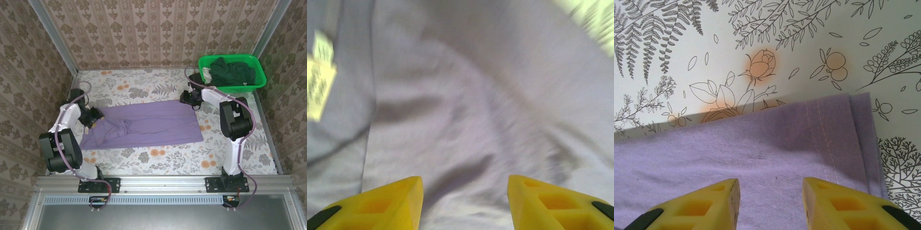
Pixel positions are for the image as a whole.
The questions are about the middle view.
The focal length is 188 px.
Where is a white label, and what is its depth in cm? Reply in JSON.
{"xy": [319, 82], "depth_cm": 12.4}
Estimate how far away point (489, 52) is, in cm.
15.0
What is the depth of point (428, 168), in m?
0.172
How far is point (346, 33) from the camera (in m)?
0.119
